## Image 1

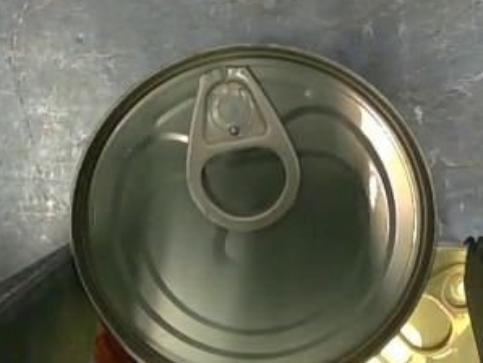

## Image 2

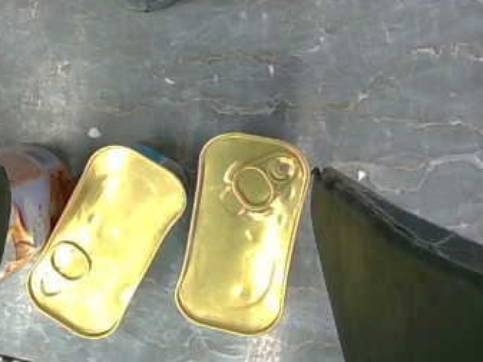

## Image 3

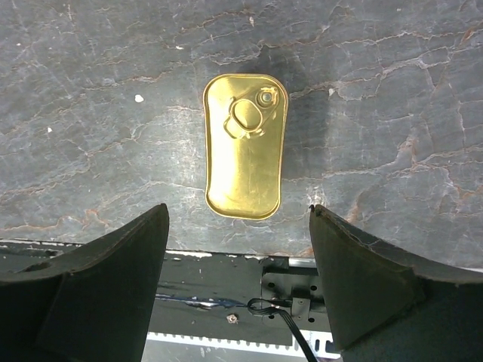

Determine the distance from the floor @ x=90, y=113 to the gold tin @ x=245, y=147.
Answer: approx. 15.5 cm
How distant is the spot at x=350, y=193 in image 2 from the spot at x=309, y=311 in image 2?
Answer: approx. 22.7 cm
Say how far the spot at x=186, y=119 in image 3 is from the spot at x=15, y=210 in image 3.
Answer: approx. 22.4 cm
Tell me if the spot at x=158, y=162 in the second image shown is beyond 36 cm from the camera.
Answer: no
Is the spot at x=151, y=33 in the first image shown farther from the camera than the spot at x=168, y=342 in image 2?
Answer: no
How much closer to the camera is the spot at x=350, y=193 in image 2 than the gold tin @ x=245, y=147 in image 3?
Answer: 7.1 cm
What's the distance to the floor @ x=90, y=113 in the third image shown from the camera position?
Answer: approx. 26.2 cm
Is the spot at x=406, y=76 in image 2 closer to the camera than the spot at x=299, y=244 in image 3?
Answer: no
